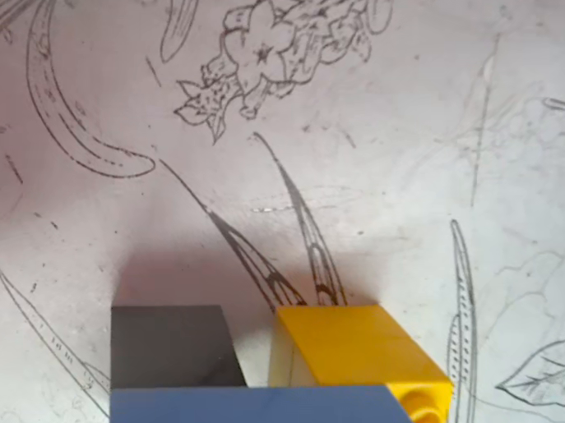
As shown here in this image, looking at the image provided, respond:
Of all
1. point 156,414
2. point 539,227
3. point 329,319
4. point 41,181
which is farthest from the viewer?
point 539,227

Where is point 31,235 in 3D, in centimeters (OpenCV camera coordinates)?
(-6.8, 0.6, 13.9)

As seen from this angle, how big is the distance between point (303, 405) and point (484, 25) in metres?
0.101

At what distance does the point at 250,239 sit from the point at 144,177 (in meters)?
0.034

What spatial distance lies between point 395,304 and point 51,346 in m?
0.102

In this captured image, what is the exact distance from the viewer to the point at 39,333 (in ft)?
0.481

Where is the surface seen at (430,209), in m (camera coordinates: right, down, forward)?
(0.038, 0.000, 0.168)

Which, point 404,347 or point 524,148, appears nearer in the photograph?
point 404,347

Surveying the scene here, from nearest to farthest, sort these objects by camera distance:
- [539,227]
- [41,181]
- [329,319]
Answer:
[41,181] → [329,319] → [539,227]

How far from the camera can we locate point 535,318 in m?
0.188

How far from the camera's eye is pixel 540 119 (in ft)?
0.555

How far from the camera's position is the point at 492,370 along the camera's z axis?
0.190 metres

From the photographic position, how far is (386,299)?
0.173 m

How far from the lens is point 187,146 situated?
144mm

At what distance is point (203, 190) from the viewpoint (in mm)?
149

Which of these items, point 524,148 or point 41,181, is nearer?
point 41,181

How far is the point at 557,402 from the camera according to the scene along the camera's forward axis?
0.656ft

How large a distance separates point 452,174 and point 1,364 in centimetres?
13.7

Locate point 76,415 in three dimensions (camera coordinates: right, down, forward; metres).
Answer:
(-0.063, 0.058, 0.157)

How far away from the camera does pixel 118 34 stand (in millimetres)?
132

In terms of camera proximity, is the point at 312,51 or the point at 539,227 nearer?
the point at 312,51

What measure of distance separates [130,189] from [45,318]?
43mm

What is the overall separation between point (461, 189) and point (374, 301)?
38mm
